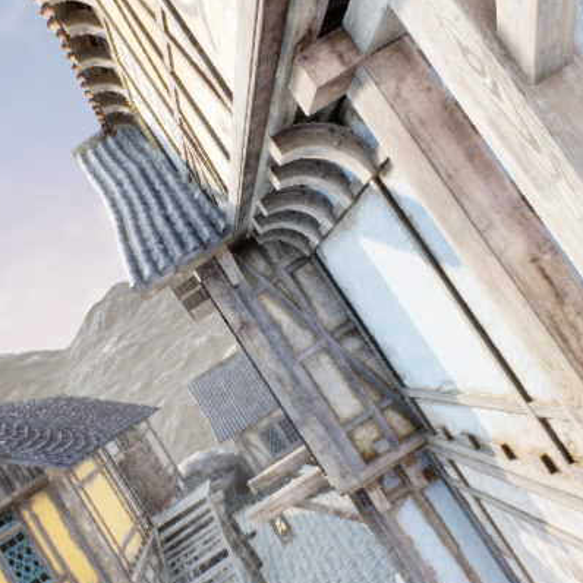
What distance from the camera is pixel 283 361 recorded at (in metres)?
5.13

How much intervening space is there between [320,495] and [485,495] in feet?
43.9

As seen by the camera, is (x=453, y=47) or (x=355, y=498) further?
(x=355, y=498)

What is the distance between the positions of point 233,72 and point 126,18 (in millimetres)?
2011

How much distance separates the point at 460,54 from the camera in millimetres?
1822

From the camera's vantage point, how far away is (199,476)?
21691 millimetres

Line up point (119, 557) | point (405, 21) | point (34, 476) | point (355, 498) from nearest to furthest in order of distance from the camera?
point (405, 21) → point (355, 498) → point (34, 476) → point (119, 557)

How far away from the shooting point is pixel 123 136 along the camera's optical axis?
7086mm

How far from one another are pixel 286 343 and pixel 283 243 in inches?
43.9

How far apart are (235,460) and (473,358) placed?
822 inches

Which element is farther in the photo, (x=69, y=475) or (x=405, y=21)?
(x=69, y=475)

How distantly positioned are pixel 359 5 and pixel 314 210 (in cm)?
194

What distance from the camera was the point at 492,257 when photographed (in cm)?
228

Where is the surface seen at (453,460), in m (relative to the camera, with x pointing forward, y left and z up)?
(4.82, -1.59, -1.71)

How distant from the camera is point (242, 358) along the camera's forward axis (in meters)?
22.9

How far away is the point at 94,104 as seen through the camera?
21.0 feet

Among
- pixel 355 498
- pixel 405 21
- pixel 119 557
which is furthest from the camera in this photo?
pixel 119 557

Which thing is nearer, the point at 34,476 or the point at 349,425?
the point at 349,425

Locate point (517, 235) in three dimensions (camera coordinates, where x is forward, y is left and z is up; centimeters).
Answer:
(229, -100, 24)

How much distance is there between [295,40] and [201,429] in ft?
182

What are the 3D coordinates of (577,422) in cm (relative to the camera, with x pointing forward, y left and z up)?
(242, -136, -65)

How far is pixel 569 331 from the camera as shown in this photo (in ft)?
7.39

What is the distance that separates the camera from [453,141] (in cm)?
232
